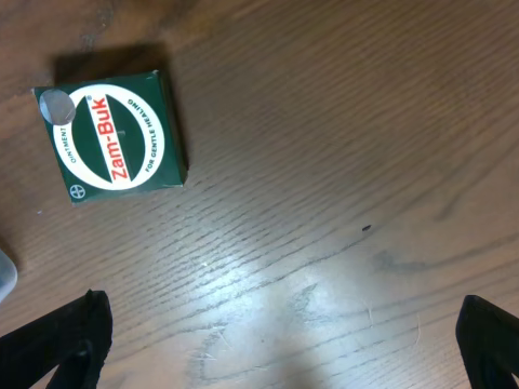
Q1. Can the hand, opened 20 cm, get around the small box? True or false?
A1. True

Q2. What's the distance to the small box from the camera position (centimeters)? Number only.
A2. 18.3

